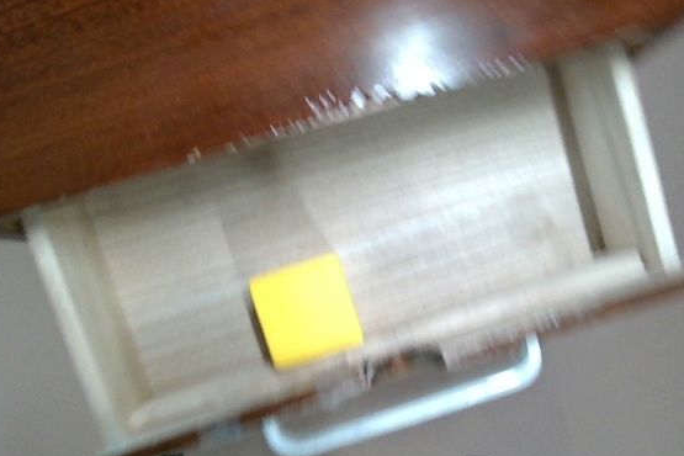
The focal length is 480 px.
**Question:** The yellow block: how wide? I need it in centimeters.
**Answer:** about 5.8 cm

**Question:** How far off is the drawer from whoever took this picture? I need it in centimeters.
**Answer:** about 33.7 cm

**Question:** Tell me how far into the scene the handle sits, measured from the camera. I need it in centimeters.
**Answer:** about 41.7 cm

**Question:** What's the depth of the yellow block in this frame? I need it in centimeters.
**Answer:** about 29.8 cm

